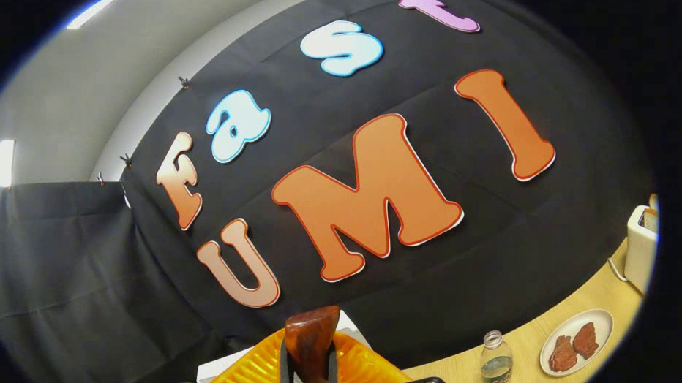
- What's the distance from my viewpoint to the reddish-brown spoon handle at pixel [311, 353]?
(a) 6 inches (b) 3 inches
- (b) 3 inches
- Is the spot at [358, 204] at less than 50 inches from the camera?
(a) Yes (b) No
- (a) Yes
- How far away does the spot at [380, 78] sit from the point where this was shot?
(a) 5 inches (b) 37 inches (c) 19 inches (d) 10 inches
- (c) 19 inches
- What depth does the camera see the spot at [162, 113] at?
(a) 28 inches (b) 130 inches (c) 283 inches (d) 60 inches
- (a) 28 inches
